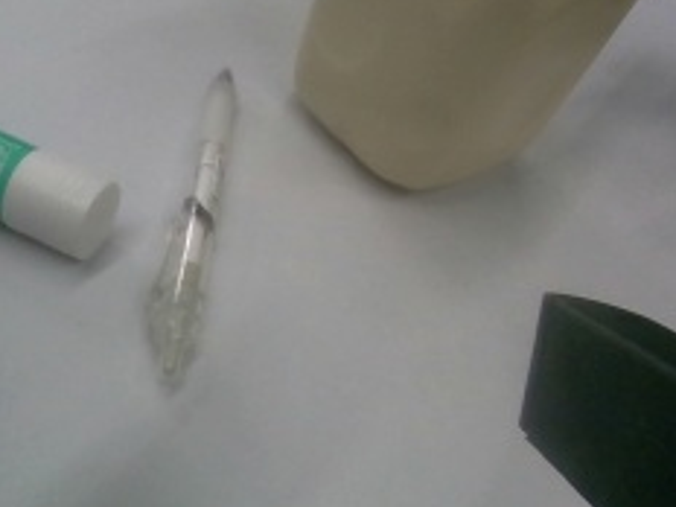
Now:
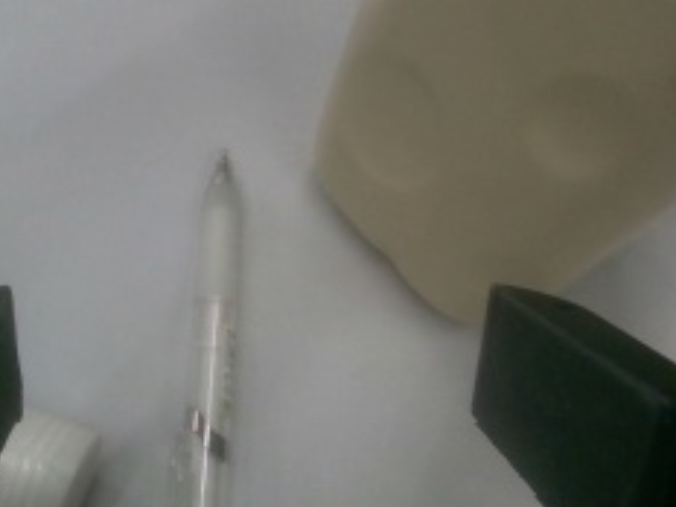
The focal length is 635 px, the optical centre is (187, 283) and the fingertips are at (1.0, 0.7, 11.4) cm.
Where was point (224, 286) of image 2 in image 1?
[219, 135]
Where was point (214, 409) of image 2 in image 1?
[205, 197]
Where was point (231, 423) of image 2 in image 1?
[218, 213]
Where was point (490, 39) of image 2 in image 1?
out of view
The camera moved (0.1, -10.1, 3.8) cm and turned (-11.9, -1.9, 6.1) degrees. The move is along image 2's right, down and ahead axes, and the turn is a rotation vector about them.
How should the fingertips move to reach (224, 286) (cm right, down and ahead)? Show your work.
Same point in image 1: (219, 135)
Lens distortion: small
Corrected for the turn = (219, 135) rotated by (11.9, 1.9, -6.1) degrees = (219, -18)
Parallax in y = -18 - 286 = -304 px
Pixels from centre = -18 - 283 = -301 px
Depth = (focal length · move down - pixels from centre · move ahead) / parallax = (635 · (-10.1) - (-301) · 3.8) / (-304) = (-6413.5 - (-1143.8)) / (-304) = -5269.7 / (-304) = 17.3 cm
Right of the camera = (x - centre x) · depth / focal length = (224 - 187) · 17.3 / 635 = 1.0 cm
Down from the camera = (y - centre y) · depth / focal length = (286 - 283) · 17.3 / 635 = 0.1 cm
From the fingertips = (right, down, depth) - fingertips = (1.0, 0.1, 17.3) - (1.0, 0.7, 11.4) = (0.0, -0.6, 5.9) cm
Would the fingertips close on that exact spot? no
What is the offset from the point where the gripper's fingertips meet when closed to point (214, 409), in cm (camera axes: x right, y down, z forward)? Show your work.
Same point in image 1: (205, 197)
Lens distortion: small
Corrected for the turn = (205, 197) rotated by (11.9, 1.9, -6.1) degrees = (211, 54)
Parallax in y = 54 - 409 = -355 px
Pixels from centre = 54 - 283 = -229 px
Depth = (focal length · move down - pixels from centre · move ahead) / parallax = (635 · (-10.1) - (-229) · 3.8) / (-355) = (-6413.5 - (-870.2)) / (-355) = -5543.3 / (-355) = 15.6 cm
Right of the camera = (x - centre x) · depth / focal length = (214 - 187) · 15.6 / 635 = 0.7 cm
Down from the camera = (y - centre y) · depth / focal length = (409 - 283) · 15.6 / 635 = 3.1 cm
From the fingertips = (right, down, depth) - fingertips = (0.7, 3.1, 15.6) - (1.0, 0.7, 11.4) = (-0.3, 2.4, 4.2) cm
Would the fingertips close on that exact spot? no
